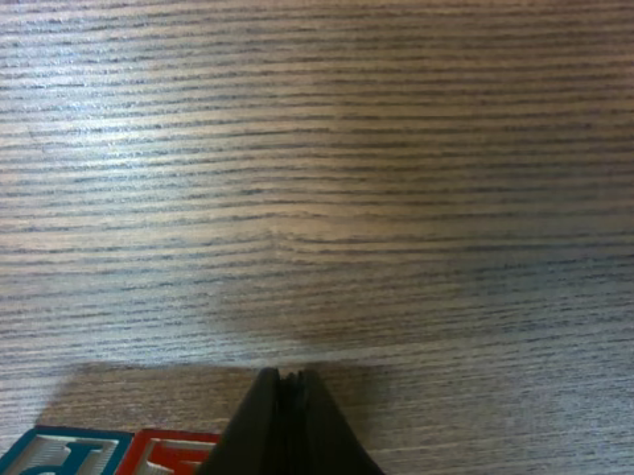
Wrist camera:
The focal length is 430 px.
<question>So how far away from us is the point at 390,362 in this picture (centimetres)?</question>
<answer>11.6 centimetres.</answer>
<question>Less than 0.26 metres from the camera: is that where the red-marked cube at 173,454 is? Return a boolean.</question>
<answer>True</answer>
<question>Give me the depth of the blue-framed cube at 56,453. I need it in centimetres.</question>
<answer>10.4 centimetres.</answer>
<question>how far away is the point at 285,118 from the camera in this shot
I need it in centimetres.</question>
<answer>10.2 centimetres.</answer>
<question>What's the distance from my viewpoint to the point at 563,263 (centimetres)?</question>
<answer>11.3 centimetres.</answer>
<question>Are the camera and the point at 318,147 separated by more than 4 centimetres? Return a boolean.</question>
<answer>True</answer>
